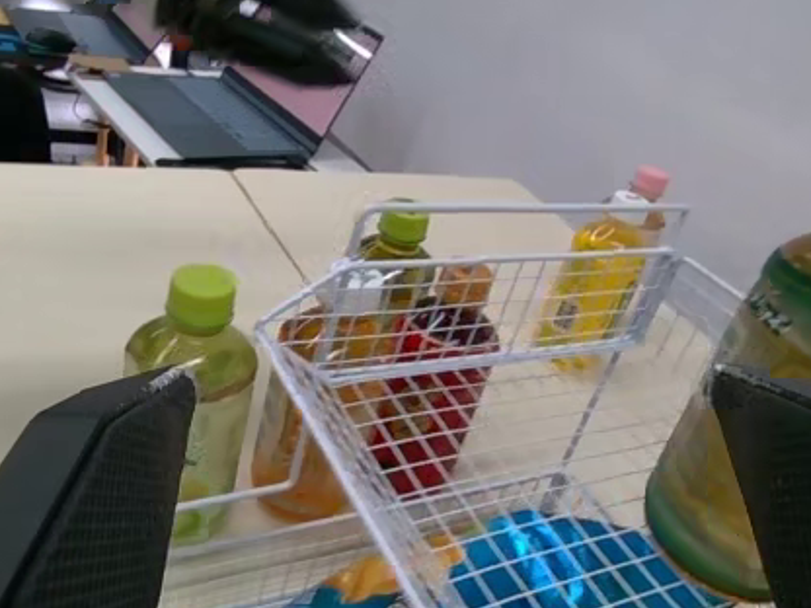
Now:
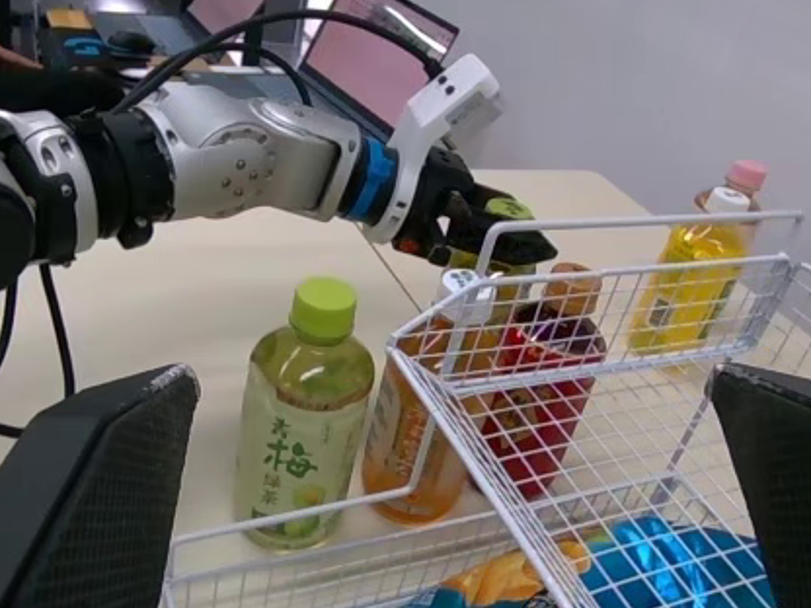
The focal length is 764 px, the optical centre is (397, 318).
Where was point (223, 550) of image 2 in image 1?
hidden
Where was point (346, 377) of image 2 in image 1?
[223, 367]
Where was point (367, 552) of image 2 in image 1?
[254, 552]
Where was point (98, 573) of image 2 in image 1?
on the gripper
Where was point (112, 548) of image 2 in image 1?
on the gripper
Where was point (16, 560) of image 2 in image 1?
on the gripper
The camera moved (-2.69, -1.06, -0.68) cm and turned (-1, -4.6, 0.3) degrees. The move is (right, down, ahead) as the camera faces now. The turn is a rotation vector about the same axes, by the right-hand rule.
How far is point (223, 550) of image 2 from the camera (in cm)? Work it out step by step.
Same point in image 1: hidden, so can't triangulate
Depth ~ 41.0 cm
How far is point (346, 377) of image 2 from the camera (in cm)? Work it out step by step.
Same point in image 1: (223, 367)
Lens distortion: small
Without the rotation = (223, 367) rotated by (1, 4.6, -0.3) degrees = (287, 354)
Disparity in x = 287 - 346 = -59 px
Pixels from centre = 287 - 397 = -110 px
Depth = (focal length * move right - pixels from centre * move ahead) / disparity = (764 * (-2.69) - (-110) * (-0.68)) / (-59) = (-2055.16 - 74.8) / (-59) = -2129.96 / (-59) = 36.1 cm
